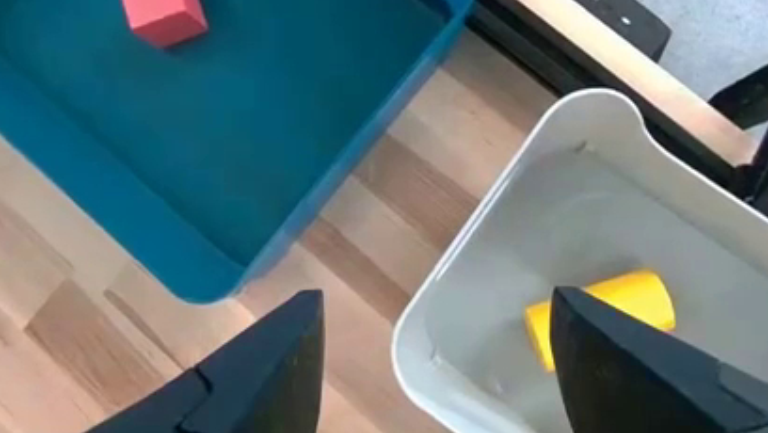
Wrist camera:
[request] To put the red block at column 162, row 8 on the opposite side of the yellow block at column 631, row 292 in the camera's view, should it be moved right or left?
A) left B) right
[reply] B) right
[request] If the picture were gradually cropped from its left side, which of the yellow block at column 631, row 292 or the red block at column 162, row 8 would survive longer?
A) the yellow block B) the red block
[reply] A) the yellow block
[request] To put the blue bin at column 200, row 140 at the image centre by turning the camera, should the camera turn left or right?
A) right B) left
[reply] B) left
